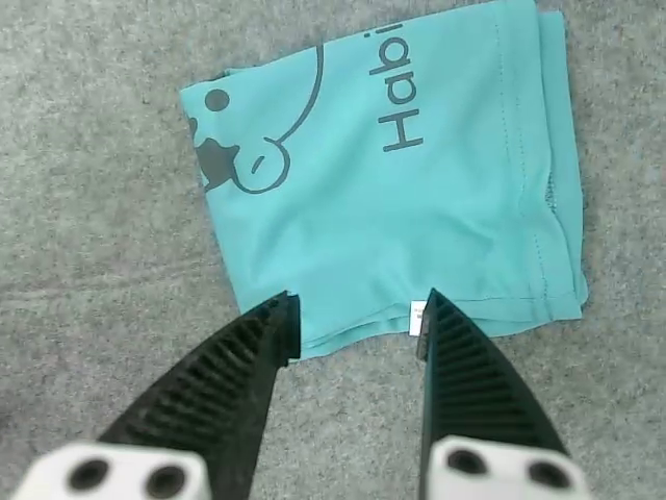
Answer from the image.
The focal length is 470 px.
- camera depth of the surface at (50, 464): 7.2 centimeters
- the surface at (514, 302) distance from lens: 21.0 centimeters
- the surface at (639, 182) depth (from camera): 23.4 centimeters
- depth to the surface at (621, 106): 22.8 centimeters
